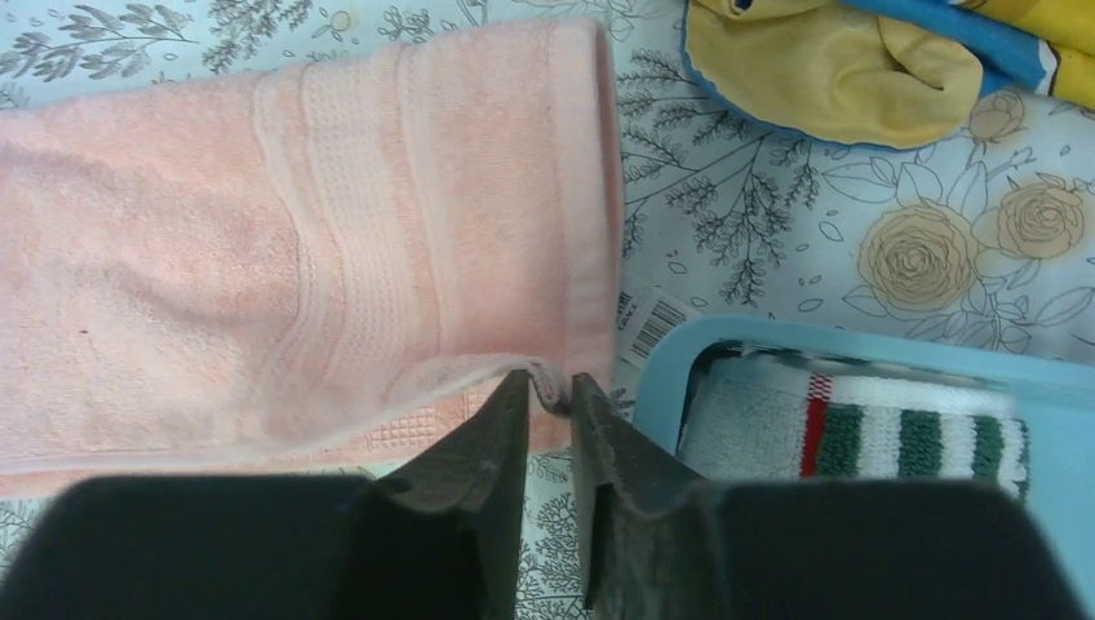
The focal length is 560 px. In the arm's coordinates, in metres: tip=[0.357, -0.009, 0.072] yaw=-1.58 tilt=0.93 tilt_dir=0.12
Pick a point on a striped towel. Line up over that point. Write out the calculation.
Striped towel: pixel (785, 423)
Spot straight below the gripper: (582, 367)
Offset right in the picture: about 0.059 m
Offset up in the picture: about -0.008 m
Picture right, in the arm's axes = (cos(yaw), sin(yaw)) = (cos(-1.58), sin(-1.58)) = (-0.009, -1.000)
Picture up, in the arm's axes = (-sin(yaw), cos(yaw)) = (1.000, -0.009)
Move = offset right * picture right + offset up * picture up = 0.059 * (-0.009, -1.000) + (-0.008) * (1.000, -0.009) = (-0.009, -0.059) m
Goal = tip + move = (0.357, -0.009) + (-0.009, -0.059) = (0.348, -0.068) m
Distance to move = sqrt((-0.009)^2 + (-0.059)^2) = 0.060 m
Lined up before moving (within 0.02 m)? 0.060 >= 0.02, so no
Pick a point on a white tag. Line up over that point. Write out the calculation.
White tag: pixel (651, 313)
Spot straight below the gripper: (582, 367)
Offset right in the picture: about 0.027 m
Offset up in the picture: about 0.021 m
Picture right, in the arm's axes = (cos(yaw), sin(yaw)) = (cos(-1.58), sin(-1.58)) = (-0.009, -1.000)
Picture up, in the arm's axes = (-sin(yaw), cos(yaw)) = (1.000, -0.009)
Move = offset right * picture right + offset up * picture up = 0.027 * (-0.009, -1.000) + 0.021 * (1.000, -0.009) = (0.021, -0.027) m
Goal = tip + move = (0.357, -0.009) + (0.021, -0.027) = (0.378, -0.036) m
Distance to move = sqrt(0.021^2 + (-0.027)^2) = 0.034 m
Lined up before moving (within 0.02 m)? 0.034 >= 0.02, so no
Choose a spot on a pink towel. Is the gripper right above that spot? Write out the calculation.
Pink towel: pixel (309, 239)
Spot straight below the gripper: (582, 367)
Offset right in the picture: about -0.103 m
Offset up in the picture: about 0.049 m
Picture right, in the arm's axes = (cos(yaw), sin(yaw)) = (cos(-1.58), sin(-1.58)) = (-0.009, -1.000)
Picture up, in the arm's axes = (-sin(yaw), cos(yaw)) = (1.000, -0.009)
Move = offset right * picture right + offset up * picture up = -0.103 * (-0.009, -1.000) + 0.049 * (1.000, -0.009) = (0.050, 0.103) m
Goal = tip + move = (0.357, -0.009) + (0.050, 0.103) = (0.407, 0.094) m
Distance to move = sqrt(0.050^2 + 0.103^2) = 0.114 m
Lined up (within 0.02 m)? 0.114 >= 0.02, so no
